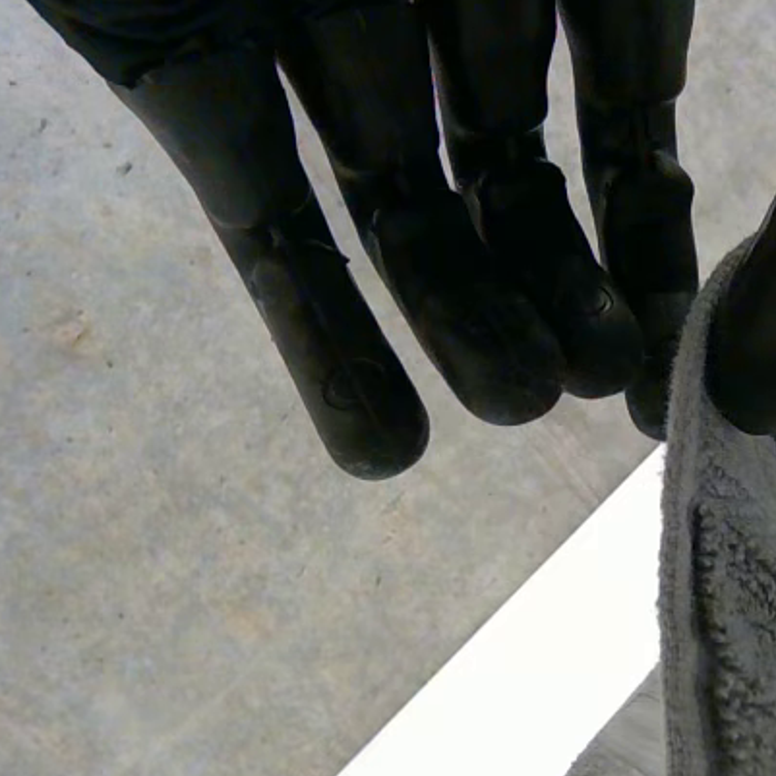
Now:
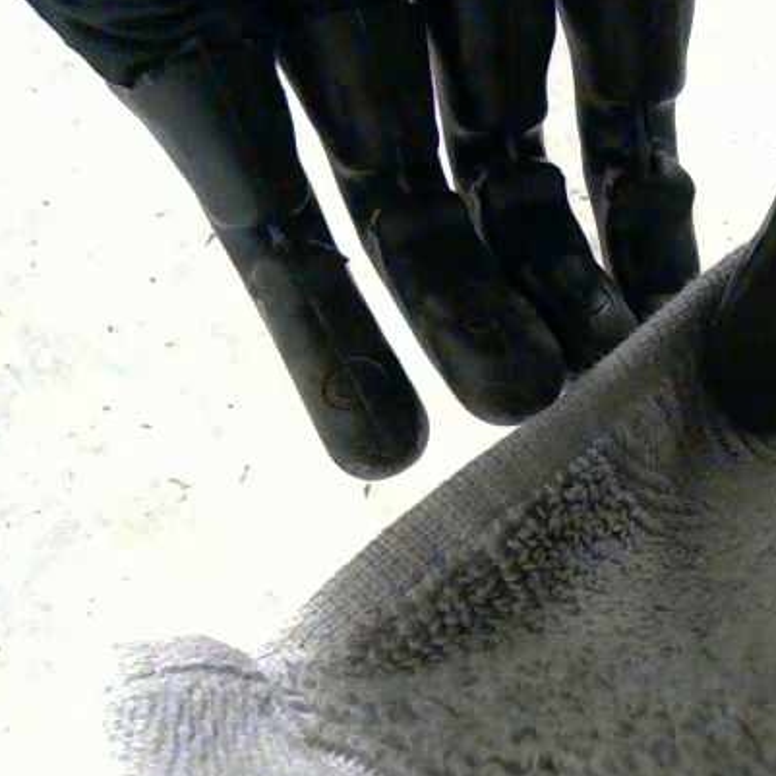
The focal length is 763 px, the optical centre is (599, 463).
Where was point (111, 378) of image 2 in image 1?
[222, 512]
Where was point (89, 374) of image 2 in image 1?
[209, 510]
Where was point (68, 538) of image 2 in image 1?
[195, 614]
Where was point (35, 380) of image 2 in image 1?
[177, 515]
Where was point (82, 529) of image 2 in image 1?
[203, 608]
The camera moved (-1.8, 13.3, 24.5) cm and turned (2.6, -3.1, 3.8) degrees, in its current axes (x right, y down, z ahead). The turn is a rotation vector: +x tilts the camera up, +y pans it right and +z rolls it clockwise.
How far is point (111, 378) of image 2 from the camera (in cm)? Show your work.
Same point in image 1: (222, 512)
Lens distortion: small
Corrected for the turn = (222, 512) rotated by (-2.6, 3.1, -3.8) degrees = (276, 568)
Disparity in y = 568 − 378 = 190 px
Pixels from centre = 568 − 463 = 105 px
Depth = (focal length × move down − pixels from centre × move ahead) / disparity = (763 × 13.3 − 105 × 24.5) / 190 = (10147.9 − 2572.5) / 190 = 7575.4 / 190 = 39.9 cm
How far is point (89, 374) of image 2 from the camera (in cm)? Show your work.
Same point in image 1: (209, 510)
Lens distortion: small
Corrected for the turn = (209, 510) rotated by (-2.6, 3.1, -3.8) degrees = (263, 567)
Disparity in y = 567 − 374 = 193 px
Pixels from centre = 567 − 463 = 104 px
Depth = (focal length × move down − pixels from centre × move ahead) / disparity = (763 × 13.3 − 104 × 24.5) / 193 = (10147.9 − 2548) / 193 = 7599.9 / 193 = 39.4 cm
